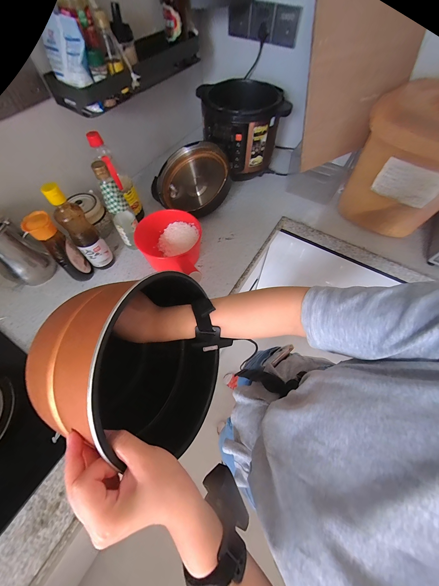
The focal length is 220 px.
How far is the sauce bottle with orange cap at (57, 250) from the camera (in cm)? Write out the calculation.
Opposite edges: (27, 215), (92, 276)
Physical size: about 22.7 cm
Size in the image = sqrt((92 - 27)^2 + (276 - 215)^2) = 89 px
Distance = focal length * physical size / size in the image = 220 * 22.7 / 89 = 56.1 cm
